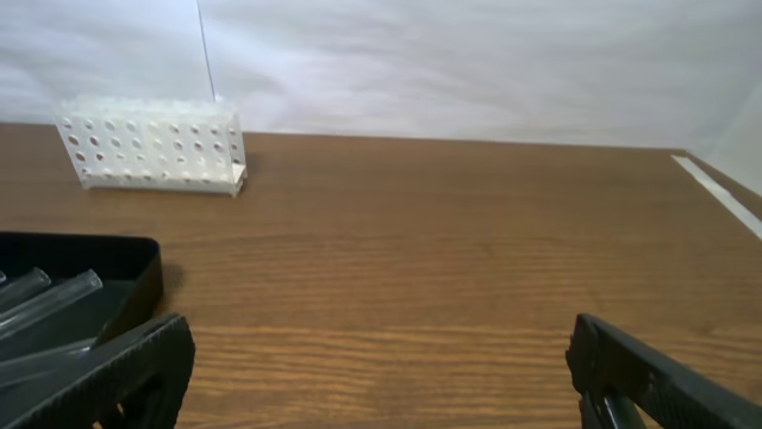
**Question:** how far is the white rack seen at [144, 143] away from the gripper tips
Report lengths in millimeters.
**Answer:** 426

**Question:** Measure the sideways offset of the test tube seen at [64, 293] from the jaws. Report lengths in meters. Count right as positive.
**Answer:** -0.265

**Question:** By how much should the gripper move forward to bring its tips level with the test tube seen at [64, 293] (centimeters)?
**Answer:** 14.1

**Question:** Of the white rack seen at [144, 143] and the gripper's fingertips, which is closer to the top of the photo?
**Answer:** the white rack seen at [144, 143]

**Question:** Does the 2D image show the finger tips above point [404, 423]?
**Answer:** yes

